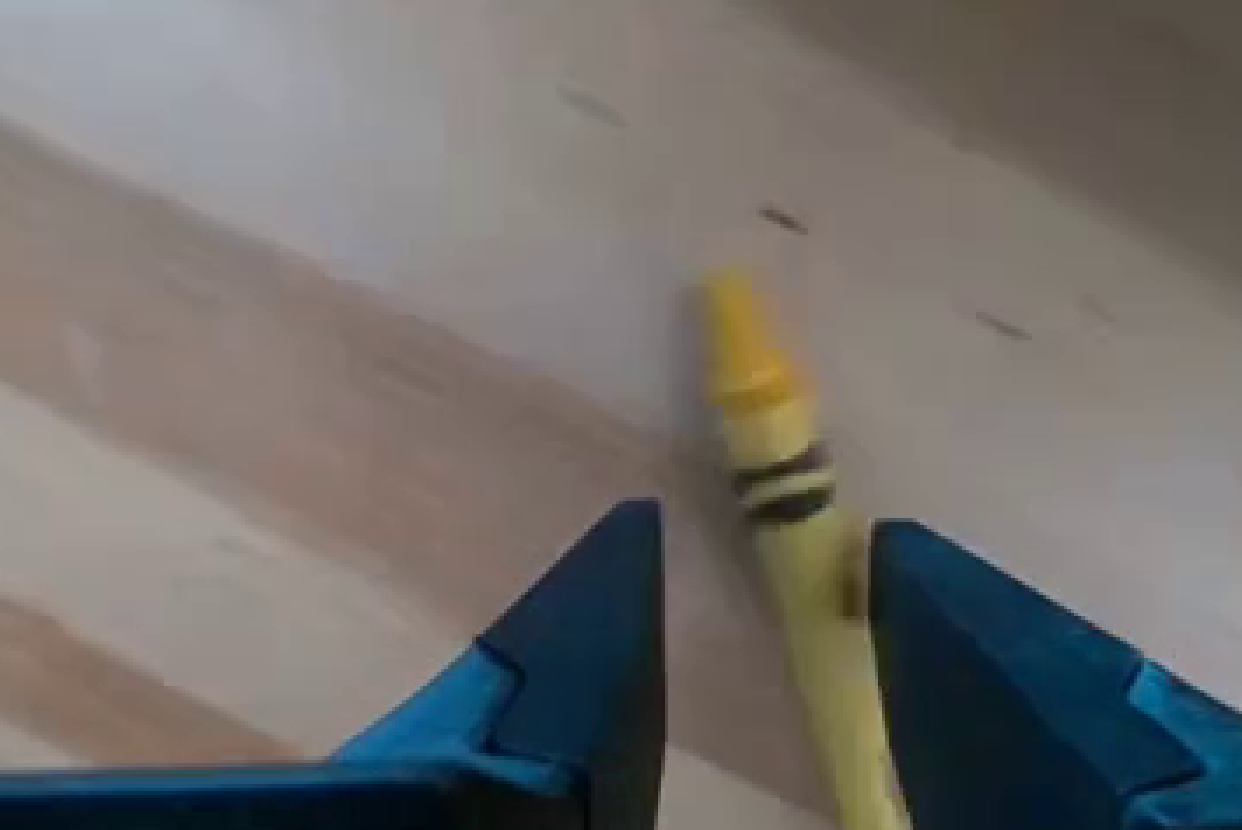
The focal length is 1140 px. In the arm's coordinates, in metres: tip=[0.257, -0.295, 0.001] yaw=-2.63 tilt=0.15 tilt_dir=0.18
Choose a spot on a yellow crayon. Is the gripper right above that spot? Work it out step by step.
Yellow crayon: at (802, 527)
Spot straight below the gripper: (799, 537)
Gap right in the picture ~ 0.000 m
Gap up in the picture ~ 0.001 m
Picture right, in the arm's axes = (cos(yaw), sin(yaw)) = (cos(-2.63), sin(-2.63)) = (-0.872, -0.490)
Picture up, in the arm's axes = (-sin(yaw), cos(yaw)) = (0.490, -0.872)
Move = gap right * picture right + gap up * picture up = 0.000 * (-0.872, -0.490) + 0.001 * (0.490, -0.872) = (0.000, -0.001) m
Goal = tip + move = (0.257, -0.295) + (0.000, -0.001) = (0.257, -0.296) m
Length of the move = sqrt(0.000**2 + (-0.001)**2) = 0.001 m
Lined up (within 0.02 m)? 0.001 < 0.02, so yes
